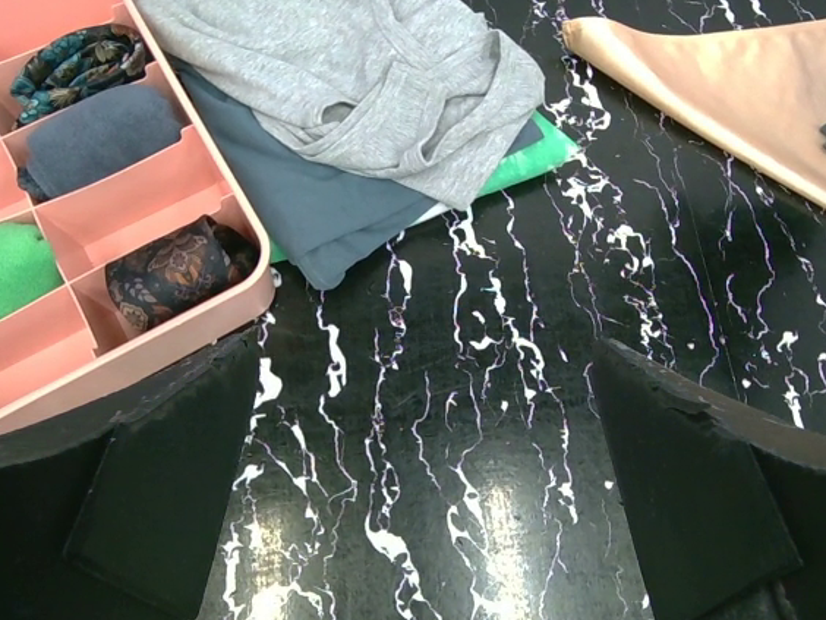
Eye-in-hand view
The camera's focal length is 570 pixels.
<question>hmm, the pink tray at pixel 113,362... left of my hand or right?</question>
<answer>left</answer>
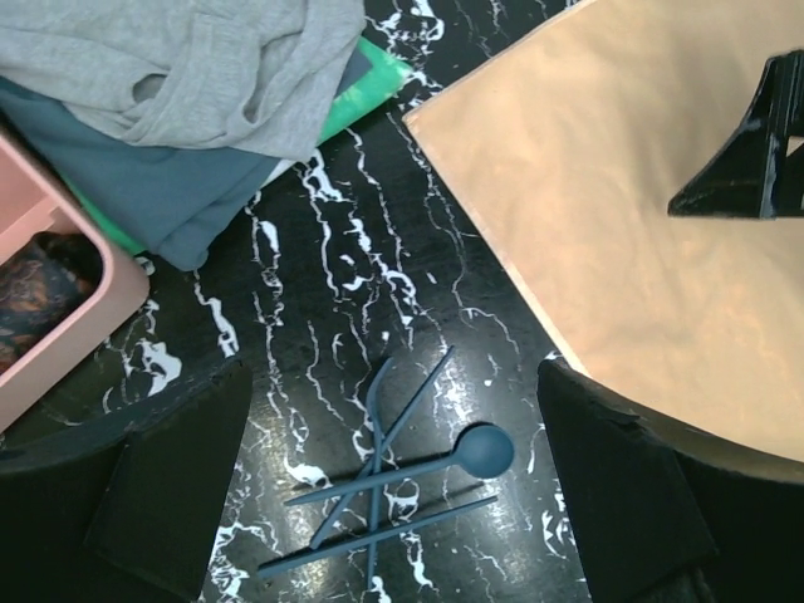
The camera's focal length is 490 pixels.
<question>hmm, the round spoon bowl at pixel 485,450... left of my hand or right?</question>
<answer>right</answer>
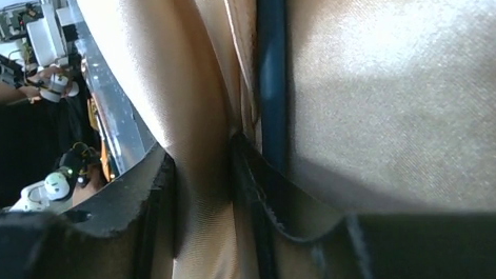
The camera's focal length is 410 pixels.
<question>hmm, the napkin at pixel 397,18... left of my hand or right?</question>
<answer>right</answer>
